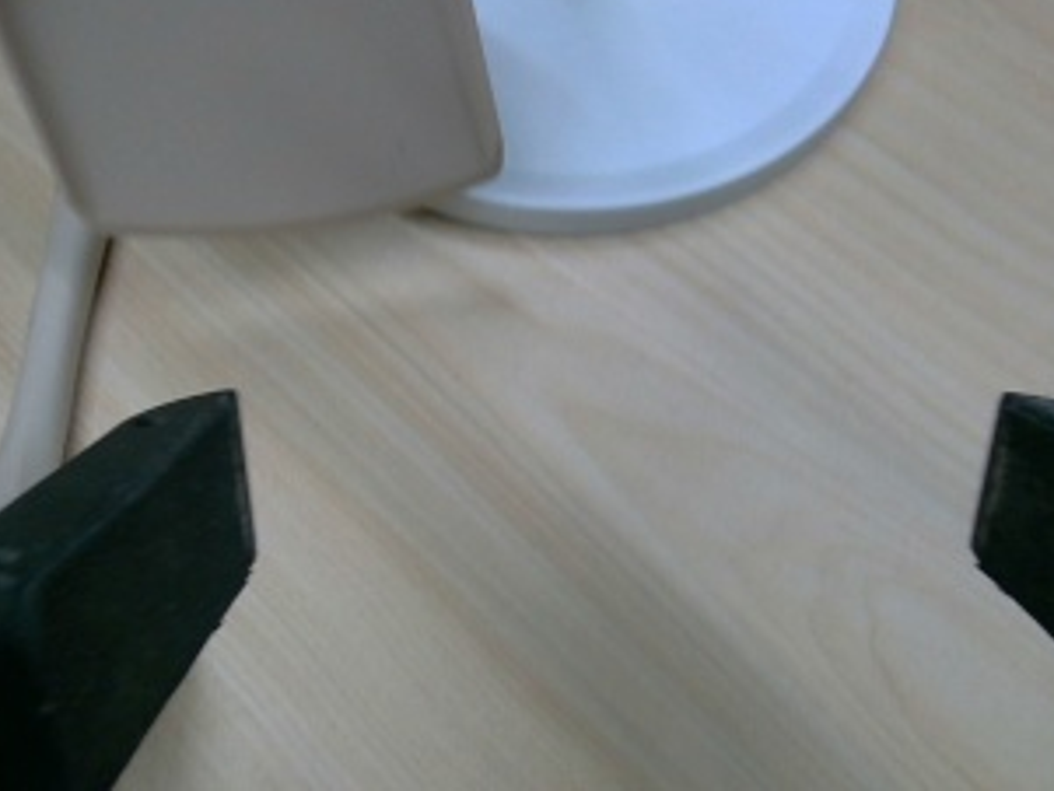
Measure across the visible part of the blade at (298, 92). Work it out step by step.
Real size ~ 10.8 cm
Endpoints: (26, 92), (491, 92)
Size in pixels = 491 - 26 = 465 px
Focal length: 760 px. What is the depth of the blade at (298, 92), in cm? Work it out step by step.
Distance from the camera = focal length * real size / size in pixels = 760 * 10.8 / 465 = 17.7 cm
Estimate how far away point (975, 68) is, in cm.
23.9
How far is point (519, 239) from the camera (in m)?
0.217
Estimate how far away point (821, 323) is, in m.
0.208
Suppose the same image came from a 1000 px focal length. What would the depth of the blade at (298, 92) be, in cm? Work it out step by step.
Distance from the camera = focal length * real size / size in pixels = 1000 * 10.8 / 465 = 23.2 cm
